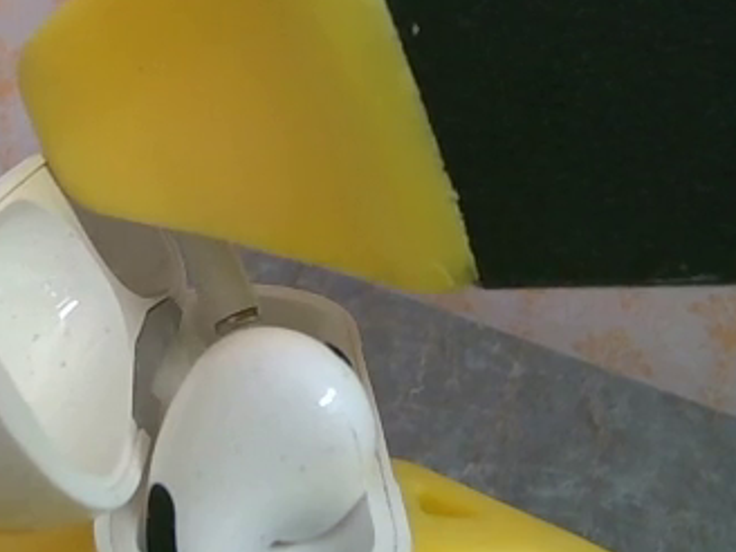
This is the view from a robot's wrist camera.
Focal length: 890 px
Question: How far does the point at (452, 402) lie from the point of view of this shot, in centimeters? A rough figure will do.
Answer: 60 centimeters.

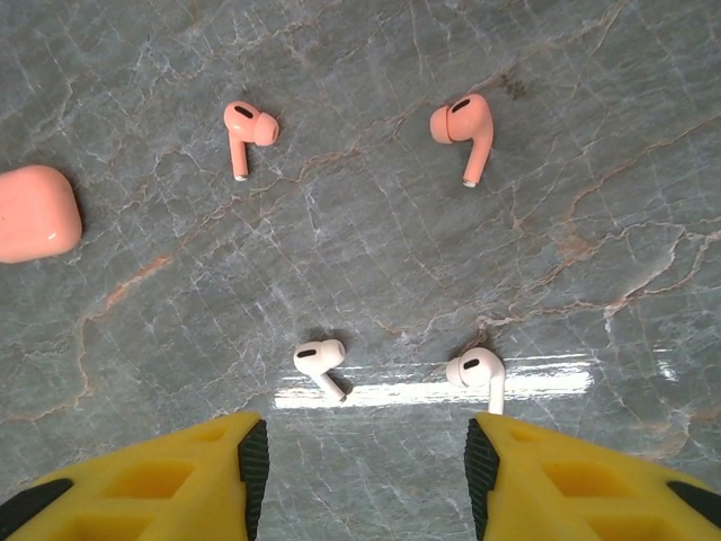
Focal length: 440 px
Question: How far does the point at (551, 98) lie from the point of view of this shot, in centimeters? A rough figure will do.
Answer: 16 centimeters.

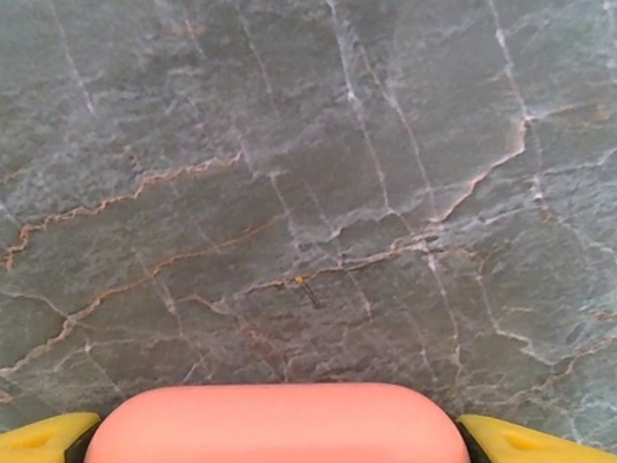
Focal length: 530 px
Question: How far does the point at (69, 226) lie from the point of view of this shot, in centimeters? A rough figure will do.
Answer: 8 centimeters.

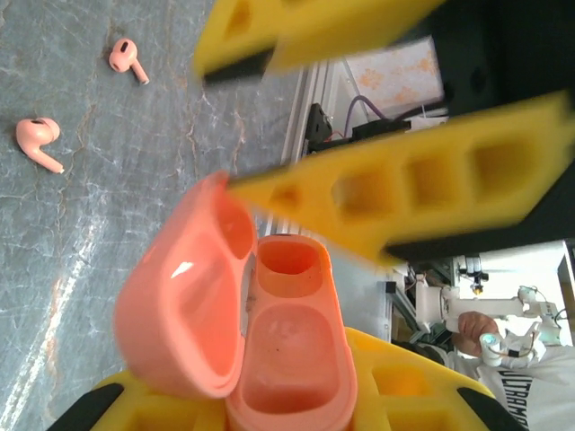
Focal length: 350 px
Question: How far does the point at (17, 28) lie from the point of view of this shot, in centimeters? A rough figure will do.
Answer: 19 centimeters.

